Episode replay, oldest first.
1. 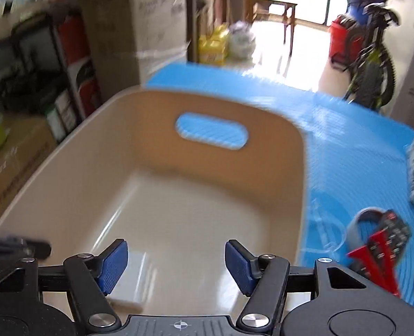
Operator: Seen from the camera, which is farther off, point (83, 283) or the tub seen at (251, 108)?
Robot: tub seen at (251, 108)
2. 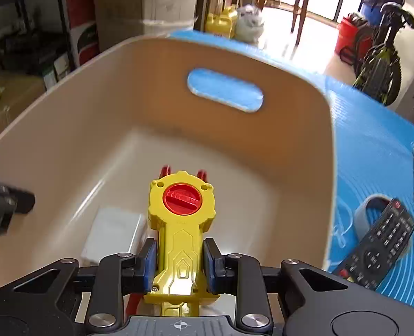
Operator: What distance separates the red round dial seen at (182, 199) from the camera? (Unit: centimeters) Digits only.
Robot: 14.8
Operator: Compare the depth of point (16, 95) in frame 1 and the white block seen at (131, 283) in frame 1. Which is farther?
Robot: point (16, 95) in frame 1
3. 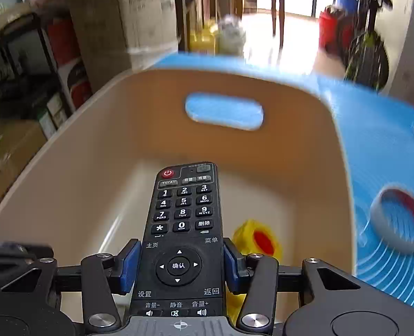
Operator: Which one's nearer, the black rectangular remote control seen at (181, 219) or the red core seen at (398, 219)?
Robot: black rectangular remote control
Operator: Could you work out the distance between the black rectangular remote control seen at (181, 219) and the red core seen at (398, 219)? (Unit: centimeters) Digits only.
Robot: 28.2
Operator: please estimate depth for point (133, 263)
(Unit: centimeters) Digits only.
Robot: 10.4
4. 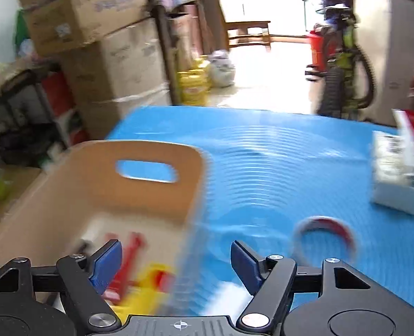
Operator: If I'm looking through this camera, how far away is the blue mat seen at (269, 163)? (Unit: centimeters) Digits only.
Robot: 42.2
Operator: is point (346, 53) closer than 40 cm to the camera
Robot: no
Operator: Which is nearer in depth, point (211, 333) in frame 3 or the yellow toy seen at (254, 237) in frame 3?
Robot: point (211, 333) in frame 3
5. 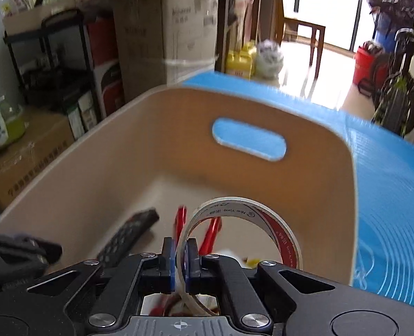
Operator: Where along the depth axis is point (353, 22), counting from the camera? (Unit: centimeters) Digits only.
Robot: 224.0
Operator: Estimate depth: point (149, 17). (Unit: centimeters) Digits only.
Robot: 76.5
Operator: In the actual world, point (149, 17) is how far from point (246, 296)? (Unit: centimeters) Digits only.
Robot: 91.0
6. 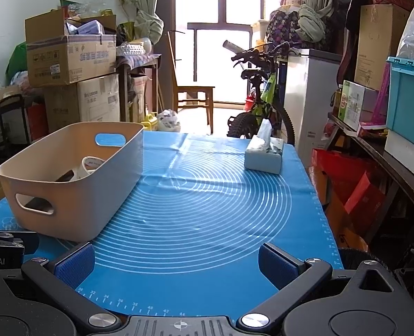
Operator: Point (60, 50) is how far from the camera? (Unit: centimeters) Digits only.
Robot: 92.1
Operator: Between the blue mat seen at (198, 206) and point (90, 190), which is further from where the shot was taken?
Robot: blue mat seen at (198, 206)
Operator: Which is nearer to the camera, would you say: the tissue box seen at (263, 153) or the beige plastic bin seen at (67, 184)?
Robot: beige plastic bin
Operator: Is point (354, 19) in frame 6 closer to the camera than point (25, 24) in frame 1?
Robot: no
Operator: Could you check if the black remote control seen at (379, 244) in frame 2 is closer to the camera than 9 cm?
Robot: no
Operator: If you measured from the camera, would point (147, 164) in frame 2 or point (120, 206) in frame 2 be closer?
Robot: point (120, 206) in frame 2
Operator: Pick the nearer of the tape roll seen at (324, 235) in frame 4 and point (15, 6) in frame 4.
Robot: tape roll seen at (324, 235) in frame 4
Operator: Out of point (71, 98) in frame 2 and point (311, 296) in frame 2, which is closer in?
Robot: point (311, 296) in frame 2
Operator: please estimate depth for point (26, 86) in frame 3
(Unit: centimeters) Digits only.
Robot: 75.6
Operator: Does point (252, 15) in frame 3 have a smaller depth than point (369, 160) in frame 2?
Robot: no
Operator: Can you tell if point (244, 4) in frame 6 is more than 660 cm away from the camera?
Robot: no
